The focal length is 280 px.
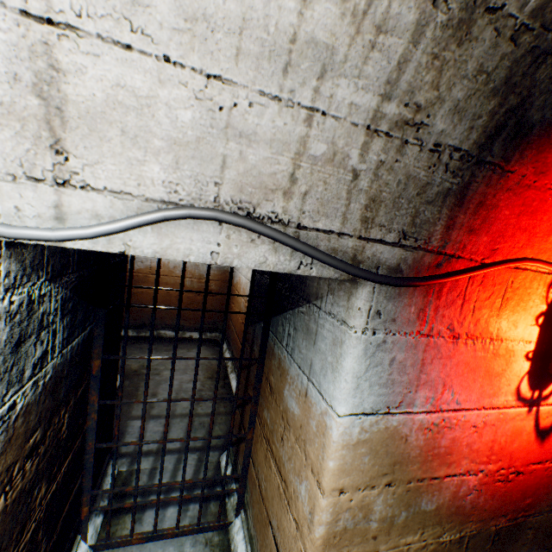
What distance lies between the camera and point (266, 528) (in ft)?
5.35

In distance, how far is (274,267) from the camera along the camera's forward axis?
0.88 meters

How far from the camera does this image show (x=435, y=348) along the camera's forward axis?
44.9 inches

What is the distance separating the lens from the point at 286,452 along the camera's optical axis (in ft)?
4.81

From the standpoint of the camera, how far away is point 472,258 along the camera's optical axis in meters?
1.10

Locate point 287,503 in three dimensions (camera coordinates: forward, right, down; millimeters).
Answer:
(1391, 59, 1145)

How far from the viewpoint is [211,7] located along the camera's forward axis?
0.59m

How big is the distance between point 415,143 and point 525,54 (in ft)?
1.06

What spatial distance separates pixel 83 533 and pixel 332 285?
2295mm

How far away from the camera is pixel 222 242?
32.3 inches

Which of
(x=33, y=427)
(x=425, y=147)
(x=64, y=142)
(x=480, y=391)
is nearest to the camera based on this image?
(x=64, y=142)

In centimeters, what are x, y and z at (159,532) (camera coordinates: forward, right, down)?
(196, -82, 182)

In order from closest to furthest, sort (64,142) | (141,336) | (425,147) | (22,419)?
(64,142), (425,147), (22,419), (141,336)

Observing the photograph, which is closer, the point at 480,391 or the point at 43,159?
the point at 43,159

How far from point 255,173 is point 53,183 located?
0.50m

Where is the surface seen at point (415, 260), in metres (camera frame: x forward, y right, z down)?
(1.03, 0.52, -0.06)

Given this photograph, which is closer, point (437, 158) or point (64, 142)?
point (64, 142)

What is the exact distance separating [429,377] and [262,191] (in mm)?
1017

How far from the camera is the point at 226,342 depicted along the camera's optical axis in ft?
17.8

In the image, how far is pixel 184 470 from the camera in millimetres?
1963

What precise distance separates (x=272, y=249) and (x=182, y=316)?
17.4 feet

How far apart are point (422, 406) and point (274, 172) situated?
1.12 meters

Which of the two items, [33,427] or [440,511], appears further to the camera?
[440,511]
